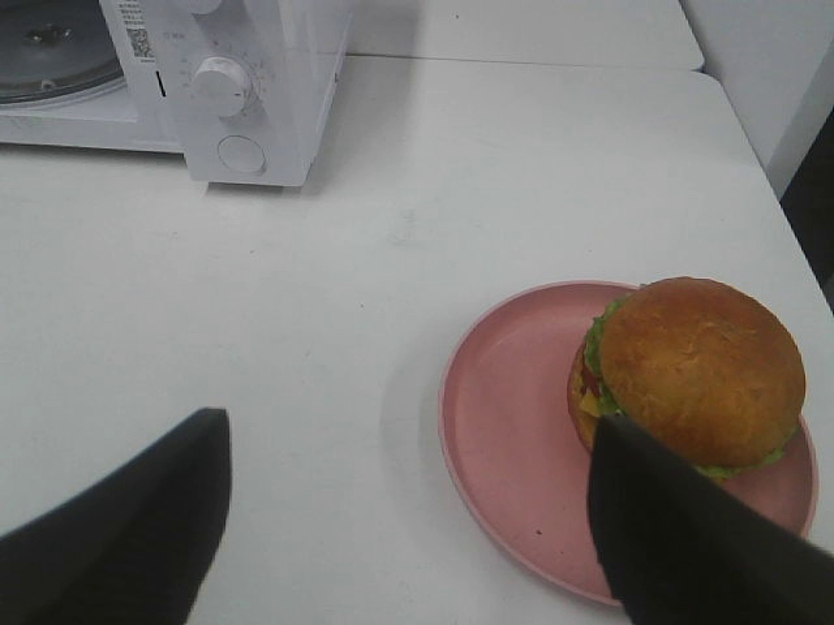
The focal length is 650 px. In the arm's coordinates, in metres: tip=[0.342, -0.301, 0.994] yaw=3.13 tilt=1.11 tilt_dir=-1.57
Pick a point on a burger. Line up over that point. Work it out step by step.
Burger: pixel (691, 370)
Spot straight below the gripper: below the image
Gap right in the image: about 0.135 m
Gap up in the image: about 0.128 m
Image right, in the arm's axes = (cos(yaw), sin(yaw)) = (cos(3.13), sin(3.13)) = (-1.000, 0.012)
Image up, in the arm's axes = (-sin(yaw), cos(yaw)) = (-0.012, -1.000)
Move = gap right * image right + gap up * image up = 0.135 * (-1.000, 0.012) + 0.128 * (-0.012, -1.000) = (-0.137, -0.126) m
New position = tip + move = (0.342, -0.301) + (-0.137, -0.126) = (0.205, -0.427) m
Distance to move = sqrt((-0.137)^2 + (-0.126)^2) = 0.186 m
Lined up to begin with (within 0.02 m)? 0.186 >= 0.02, so no
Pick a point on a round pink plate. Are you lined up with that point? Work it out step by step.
Round pink plate: pixel (502, 416)
Spot straight below the gripper: below the image
Gap right in the image: about 0.055 m
Gap up in the image: about 0.157 m
Image right, in the arm's axes = (cos(yaw), sin(yaw)) = (cos(3.13), sin(3.13)) = (-1.000, 0.012)
Image up, in the arm's axes = (-sin(yaw), cos(yaw)) = (-0.012, -1.000)
Move = gap right * image right + gap up * image up = 0.055 * (-1.000, 0.012) + 0.157 * (-0.012, -1.000) = (-0.057, -0.156) m
New position = tip + move = (0.342, -0.301) + (-0.057, -0.156) = (0.285, -0.457) m
Distance to move = sqrt((-0.057)^2 + (-0.156)^2) = 0.166 m
Lined up (within 0.02 m)? 0.166 >= 0.02, so no
